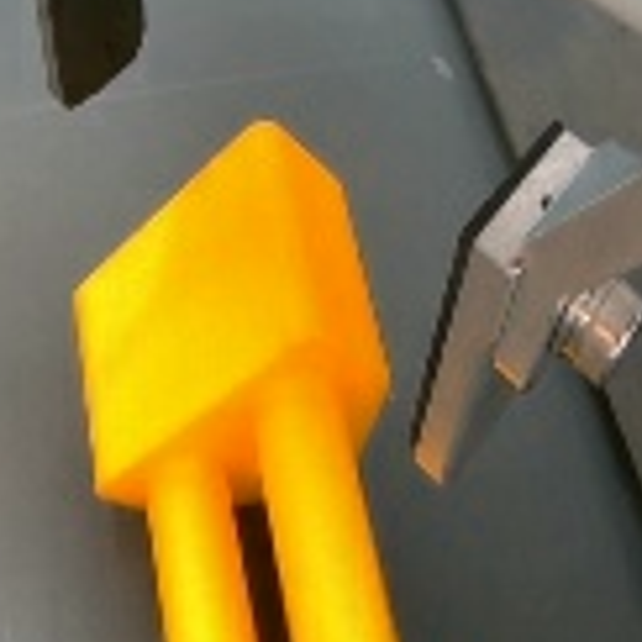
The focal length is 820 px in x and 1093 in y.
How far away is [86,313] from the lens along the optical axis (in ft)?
0.63

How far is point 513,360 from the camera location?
0.390ft

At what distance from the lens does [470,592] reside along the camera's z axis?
21.2 centimetres

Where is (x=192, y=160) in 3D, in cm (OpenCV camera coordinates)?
(-4.1, -3.8, 25.9)

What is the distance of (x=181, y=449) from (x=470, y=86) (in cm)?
16.6

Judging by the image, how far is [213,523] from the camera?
0.17 metres

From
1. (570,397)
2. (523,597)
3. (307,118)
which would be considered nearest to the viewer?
(523,597)

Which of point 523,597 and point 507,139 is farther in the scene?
point 507,139

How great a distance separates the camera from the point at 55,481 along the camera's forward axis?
20.4 cm

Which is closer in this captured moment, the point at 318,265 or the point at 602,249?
the point at 602,249

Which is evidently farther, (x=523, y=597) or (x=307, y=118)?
(x=307, y=118)

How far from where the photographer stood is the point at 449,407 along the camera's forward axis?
12.9 centimetres

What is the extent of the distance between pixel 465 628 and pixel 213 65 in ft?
0.52

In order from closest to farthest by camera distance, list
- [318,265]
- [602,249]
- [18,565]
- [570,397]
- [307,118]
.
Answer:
[602,249] → [318,265] → [18,565] → [570,397] → [307,118]

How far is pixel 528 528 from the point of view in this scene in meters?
0.22

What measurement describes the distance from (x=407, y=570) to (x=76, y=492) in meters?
0.09

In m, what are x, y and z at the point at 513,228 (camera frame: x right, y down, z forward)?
(0.025, -0.009, 0.112)

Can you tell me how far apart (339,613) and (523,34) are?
18.2 centimetres

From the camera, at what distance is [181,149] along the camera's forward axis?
26.0cm

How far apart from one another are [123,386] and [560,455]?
123 millimetres

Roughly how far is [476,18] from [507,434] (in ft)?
0.39

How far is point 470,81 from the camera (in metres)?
0.30

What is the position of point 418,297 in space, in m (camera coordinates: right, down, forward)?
(0.028, -0.005, 0.250)
